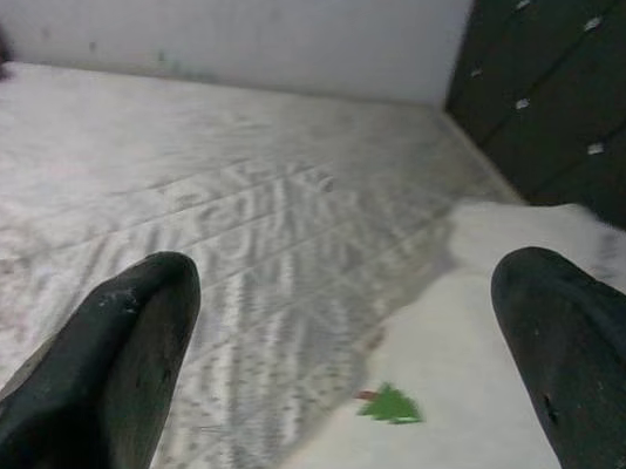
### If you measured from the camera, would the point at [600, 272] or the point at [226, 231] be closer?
point at [600, 272]

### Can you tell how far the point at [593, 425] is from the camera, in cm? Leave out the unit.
6.8

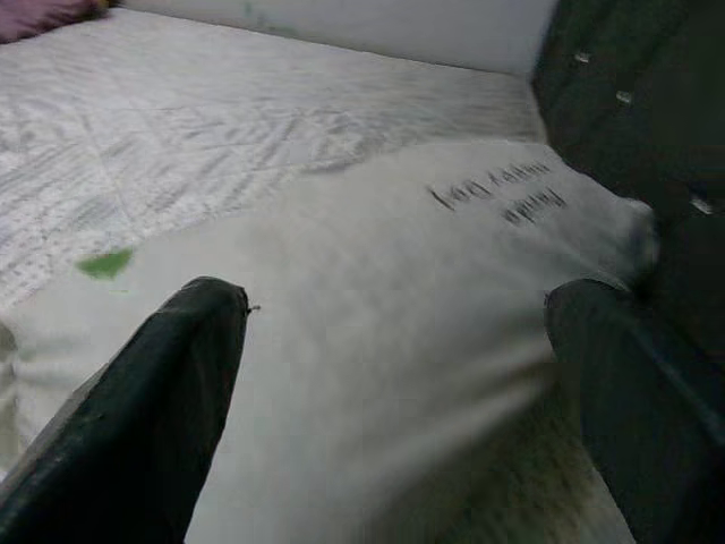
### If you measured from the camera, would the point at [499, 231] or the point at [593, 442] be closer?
point at [593, 442]

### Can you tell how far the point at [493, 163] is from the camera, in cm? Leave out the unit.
43.6

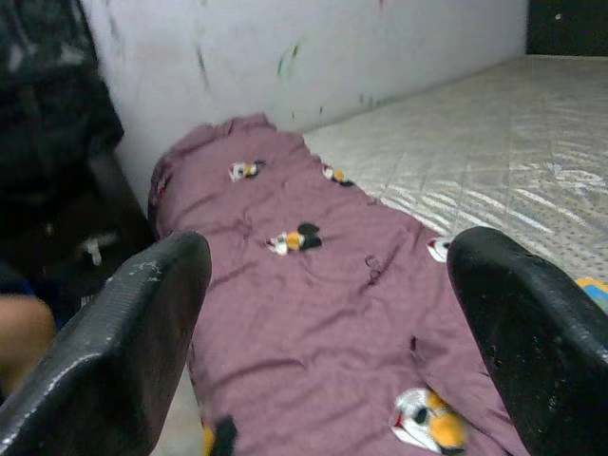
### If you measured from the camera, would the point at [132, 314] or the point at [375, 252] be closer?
point at [132, 314]

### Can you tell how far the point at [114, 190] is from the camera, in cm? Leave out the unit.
106.0

